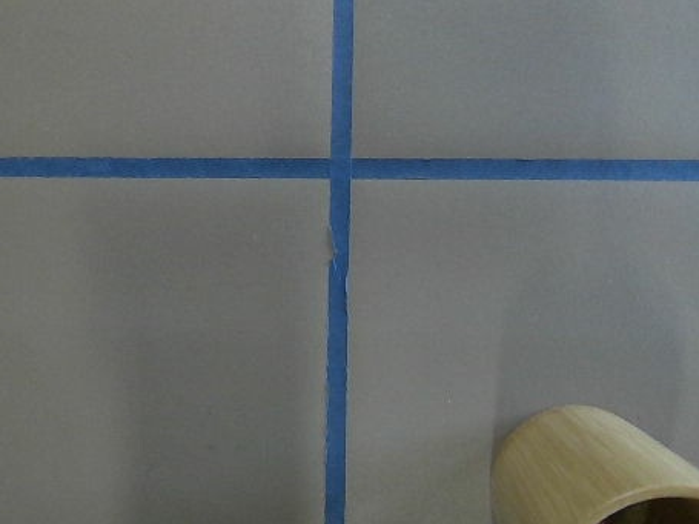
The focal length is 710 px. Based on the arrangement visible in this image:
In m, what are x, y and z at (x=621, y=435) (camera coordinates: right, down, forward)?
(0.110, 0.070, 0.285)

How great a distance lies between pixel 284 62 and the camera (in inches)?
13.84

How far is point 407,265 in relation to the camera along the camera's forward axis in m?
0.348

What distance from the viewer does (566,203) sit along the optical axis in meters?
0.344

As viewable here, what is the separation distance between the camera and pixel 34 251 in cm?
35.9

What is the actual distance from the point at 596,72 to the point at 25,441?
0.337 metres

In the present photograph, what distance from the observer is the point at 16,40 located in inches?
14.15

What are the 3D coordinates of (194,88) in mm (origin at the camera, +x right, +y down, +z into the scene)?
(-77, -86, 354)

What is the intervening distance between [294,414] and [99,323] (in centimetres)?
10.8

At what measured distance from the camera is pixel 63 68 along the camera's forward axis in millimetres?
358

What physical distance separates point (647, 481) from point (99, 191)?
278 mm

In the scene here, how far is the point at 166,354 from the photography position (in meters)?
0.356

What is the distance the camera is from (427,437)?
0.348 m

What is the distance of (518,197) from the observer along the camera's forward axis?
0.345 m

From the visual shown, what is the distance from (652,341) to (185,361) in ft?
0.751

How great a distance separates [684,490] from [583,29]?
223 mm

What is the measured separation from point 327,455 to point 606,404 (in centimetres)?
13.8

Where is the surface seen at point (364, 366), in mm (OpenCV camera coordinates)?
(8, 52, 350)
